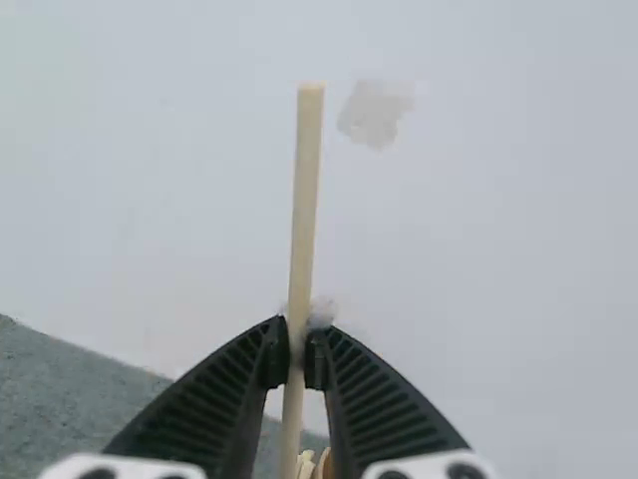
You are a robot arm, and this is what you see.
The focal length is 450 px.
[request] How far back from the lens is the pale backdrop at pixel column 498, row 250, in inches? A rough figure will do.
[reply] 18 inches.
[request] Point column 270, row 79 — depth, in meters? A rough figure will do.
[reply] 0.42 meters.
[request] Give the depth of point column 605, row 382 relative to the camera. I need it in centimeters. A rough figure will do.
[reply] 47 centimeters.
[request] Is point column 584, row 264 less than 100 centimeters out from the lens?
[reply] Yes.
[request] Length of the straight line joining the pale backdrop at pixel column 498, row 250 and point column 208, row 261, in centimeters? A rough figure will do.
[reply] 29 centimeters.
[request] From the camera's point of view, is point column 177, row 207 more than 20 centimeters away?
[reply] Yes.
